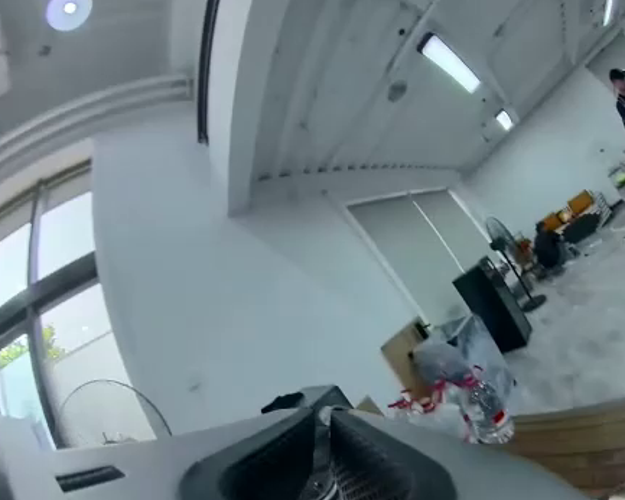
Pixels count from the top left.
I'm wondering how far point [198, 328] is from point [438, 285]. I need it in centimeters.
Roughly 287.1 cm in a straight line.
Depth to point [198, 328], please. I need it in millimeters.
Looks like 1364 mm.
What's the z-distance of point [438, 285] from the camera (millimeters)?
Approximately 2713 mm.
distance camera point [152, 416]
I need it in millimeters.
Looks like 852 mm.
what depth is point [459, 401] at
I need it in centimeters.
Its depth is about 103.7 cm.
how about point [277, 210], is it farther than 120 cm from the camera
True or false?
true
